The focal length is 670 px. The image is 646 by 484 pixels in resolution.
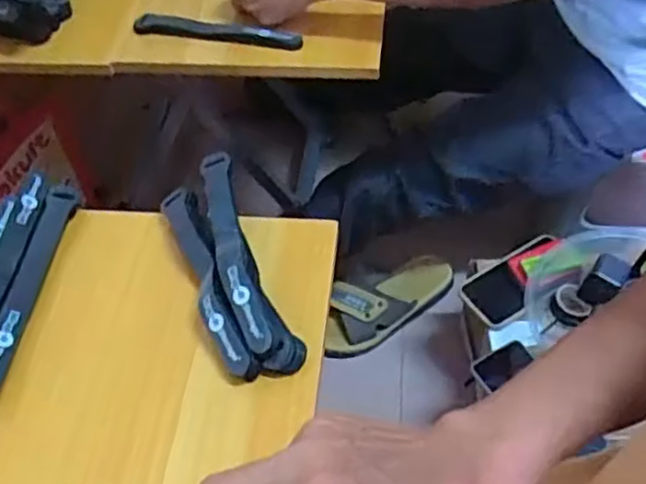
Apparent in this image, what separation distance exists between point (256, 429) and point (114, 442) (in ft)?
0.362

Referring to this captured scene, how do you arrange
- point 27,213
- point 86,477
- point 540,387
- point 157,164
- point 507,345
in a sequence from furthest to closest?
point 157,164
point 507,345
point 27,213
point 86,477
point 540,387

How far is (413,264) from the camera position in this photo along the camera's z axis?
112.2 centimetres

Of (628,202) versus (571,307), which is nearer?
(571,307)

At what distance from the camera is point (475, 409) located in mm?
316

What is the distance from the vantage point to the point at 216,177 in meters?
0.561

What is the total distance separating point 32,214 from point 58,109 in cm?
88.2

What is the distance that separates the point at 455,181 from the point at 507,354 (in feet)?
0.781

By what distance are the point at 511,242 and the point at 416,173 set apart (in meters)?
0.222

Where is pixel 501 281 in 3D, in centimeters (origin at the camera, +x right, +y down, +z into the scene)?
(24.3, 5.3, 90.7)

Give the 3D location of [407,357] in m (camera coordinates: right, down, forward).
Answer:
(0.133, 0.182, 1.053)

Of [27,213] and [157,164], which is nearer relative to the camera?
[27,213]

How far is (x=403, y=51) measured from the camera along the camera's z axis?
3.801 feet

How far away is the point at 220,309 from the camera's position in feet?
1.594

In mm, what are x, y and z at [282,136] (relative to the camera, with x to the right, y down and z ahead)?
(-81, -214, 1356)

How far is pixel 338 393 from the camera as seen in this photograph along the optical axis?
1047 millimetres

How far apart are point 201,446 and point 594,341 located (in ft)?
1.005

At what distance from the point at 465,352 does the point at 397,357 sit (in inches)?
4.42

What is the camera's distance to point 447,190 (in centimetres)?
93.0

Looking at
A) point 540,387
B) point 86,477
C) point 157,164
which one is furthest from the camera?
point 157,164

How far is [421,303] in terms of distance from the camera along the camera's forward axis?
1.076 m

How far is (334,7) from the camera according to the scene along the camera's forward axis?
0.762 metres

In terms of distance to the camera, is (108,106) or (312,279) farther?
(108,106)
